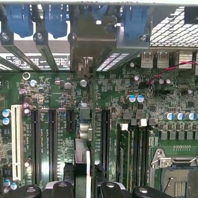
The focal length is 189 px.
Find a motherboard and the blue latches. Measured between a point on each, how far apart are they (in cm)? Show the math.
Motherboard: at (60, 90), depth ≈ 22.1 cm
Blue latches: at (19, 19), depth ≈ 9.5 cm
Difference across the image ≈ 2.5 cm
Depth difference = 22.1 - 9.5 = 12.6 cm
Straight-line distance = sqrt(difference across the image^2 + depth difference^2) = sqrt(2.5^2 + 12.6^2) = 12.8 cm
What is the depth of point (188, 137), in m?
0.224
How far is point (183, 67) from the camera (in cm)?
19.3
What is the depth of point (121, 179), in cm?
22.7
